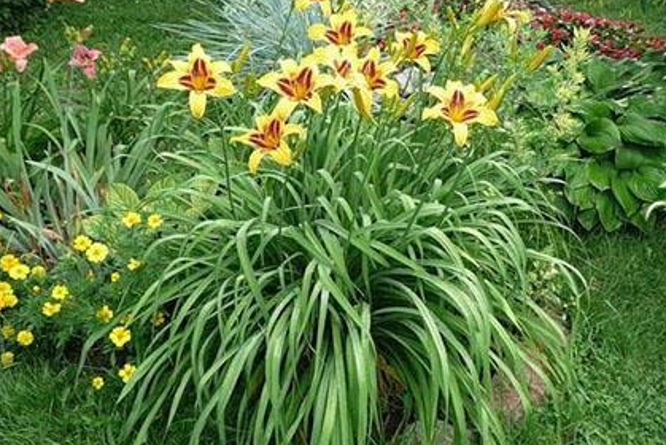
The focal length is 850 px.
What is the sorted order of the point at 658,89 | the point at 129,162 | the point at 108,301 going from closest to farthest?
the point at 108,301 < the point at 129,162 < the point at 658,89

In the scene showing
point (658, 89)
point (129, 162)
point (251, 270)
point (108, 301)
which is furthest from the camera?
point (658, 89)

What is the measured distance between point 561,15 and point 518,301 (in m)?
2.86

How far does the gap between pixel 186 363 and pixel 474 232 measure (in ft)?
2.74

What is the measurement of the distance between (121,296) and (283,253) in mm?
477

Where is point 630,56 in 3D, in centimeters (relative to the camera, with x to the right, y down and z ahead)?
(149, -83, 420)

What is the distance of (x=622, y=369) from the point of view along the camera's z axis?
2704 millimetres

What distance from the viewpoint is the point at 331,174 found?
2358 millimetres

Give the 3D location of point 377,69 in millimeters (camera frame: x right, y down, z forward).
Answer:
(104, -356, 1965)

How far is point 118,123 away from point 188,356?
131 cm

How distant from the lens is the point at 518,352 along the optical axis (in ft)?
7.22

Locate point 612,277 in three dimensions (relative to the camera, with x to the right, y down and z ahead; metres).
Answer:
(1.04, 0.20, 3.12)

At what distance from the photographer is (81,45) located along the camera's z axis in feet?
9.60

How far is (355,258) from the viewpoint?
226 centimetres

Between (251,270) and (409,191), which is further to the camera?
(409,191)

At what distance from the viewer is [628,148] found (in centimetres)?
335

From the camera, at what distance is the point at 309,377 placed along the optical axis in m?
2.16

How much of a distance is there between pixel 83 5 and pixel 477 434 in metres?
5.11

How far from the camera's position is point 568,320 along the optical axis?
2.83 meters

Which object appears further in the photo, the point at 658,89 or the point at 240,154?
the point at 658,89

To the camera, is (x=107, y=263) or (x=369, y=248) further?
(x=107, y=263)

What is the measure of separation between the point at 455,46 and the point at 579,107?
0.85m

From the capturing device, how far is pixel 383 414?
2.35 m
